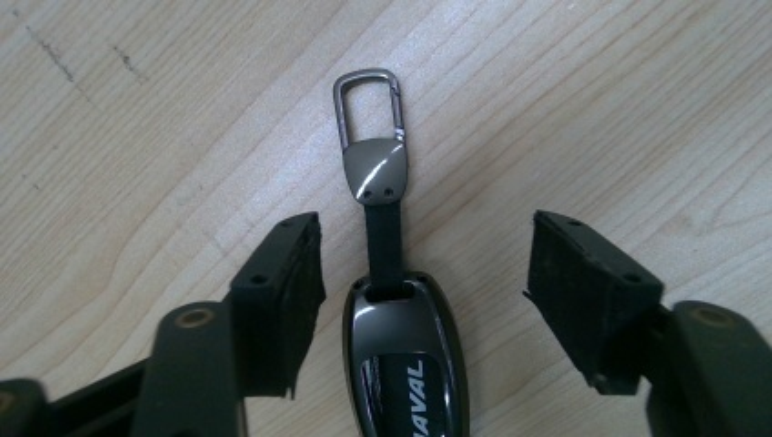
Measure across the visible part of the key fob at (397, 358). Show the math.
Real span ≈ 3.9 cm
Endpoints: (346, 364), (461, 351)
Span in pixels = √((461 - 346)² + (364 - 351)²) = 116 px
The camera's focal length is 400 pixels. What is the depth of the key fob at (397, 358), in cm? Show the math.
Distance from the camera = focal length · real span / span in pixels = 400 · 3.9 / 116 = 13.4 cm
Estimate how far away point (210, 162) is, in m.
0.142
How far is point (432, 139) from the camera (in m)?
0.131
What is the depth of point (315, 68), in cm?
13.0
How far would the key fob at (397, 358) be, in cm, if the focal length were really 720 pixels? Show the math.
Distance from the camera = focal length · real span / span in pixels = 720 · 3.9 / 116 = 24.2 cm
